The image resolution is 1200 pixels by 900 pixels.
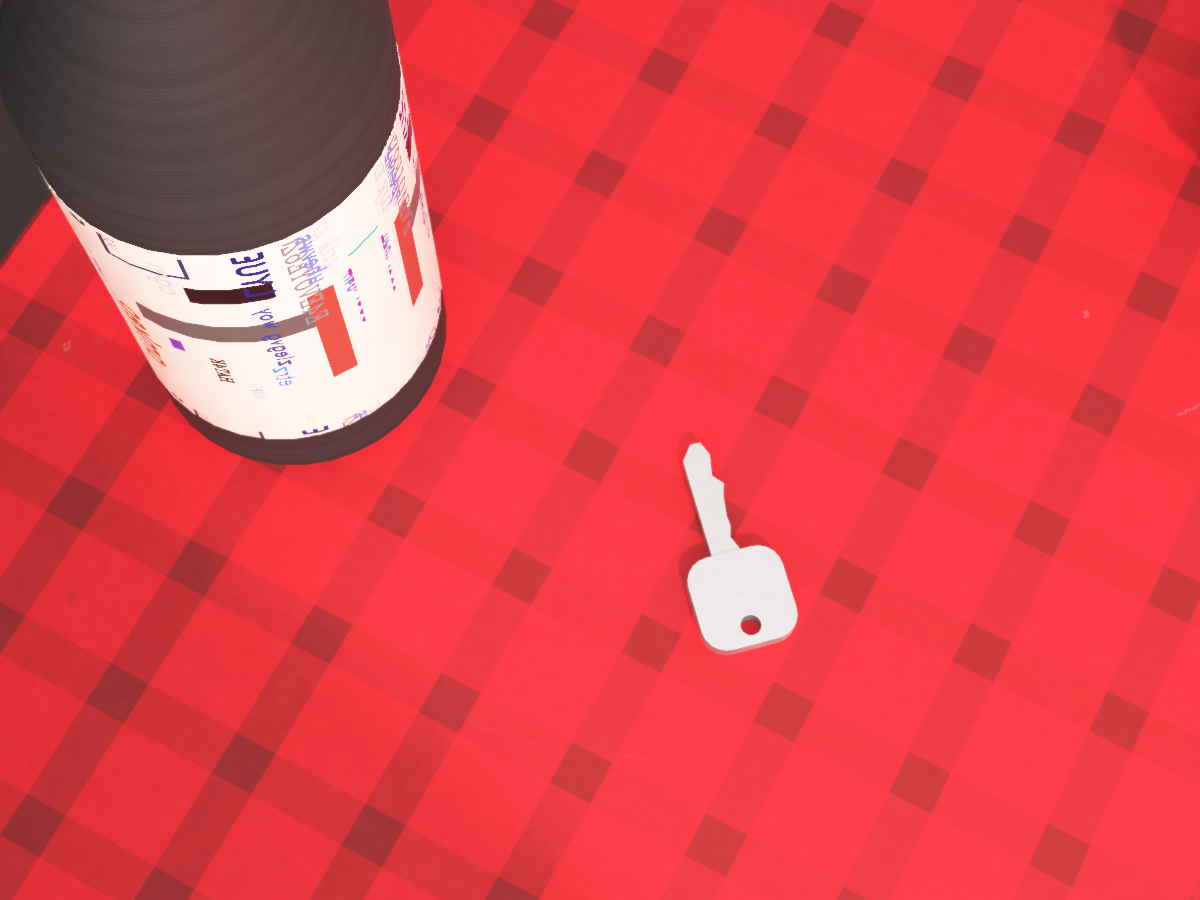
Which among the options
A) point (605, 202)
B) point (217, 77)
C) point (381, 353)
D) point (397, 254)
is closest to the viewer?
point (217, 77)

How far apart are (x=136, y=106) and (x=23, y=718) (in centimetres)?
14.5

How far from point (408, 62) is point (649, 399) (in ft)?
0.309

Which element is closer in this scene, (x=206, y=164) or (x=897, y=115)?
(x=206, y=164)

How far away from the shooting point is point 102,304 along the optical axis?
391 millimetres

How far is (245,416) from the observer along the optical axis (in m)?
0.355

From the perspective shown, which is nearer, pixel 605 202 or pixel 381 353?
pixel 381 353

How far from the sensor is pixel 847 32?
414mm

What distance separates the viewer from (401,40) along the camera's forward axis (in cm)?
41.3

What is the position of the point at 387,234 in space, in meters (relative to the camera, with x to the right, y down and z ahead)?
(-0.036, -0.036, 0.317)

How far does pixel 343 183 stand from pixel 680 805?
13.7 centimetres

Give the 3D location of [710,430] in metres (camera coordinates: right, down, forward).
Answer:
(0.022, -0.004, 0.381)

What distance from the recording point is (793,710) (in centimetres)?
36.1

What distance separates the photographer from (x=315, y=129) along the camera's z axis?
27.6 cm

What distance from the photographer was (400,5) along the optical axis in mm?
416

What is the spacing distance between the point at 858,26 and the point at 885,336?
7.4 cm

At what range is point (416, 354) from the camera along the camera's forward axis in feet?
1.197

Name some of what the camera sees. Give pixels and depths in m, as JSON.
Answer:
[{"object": "key", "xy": [733, 574], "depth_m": 0.367}]
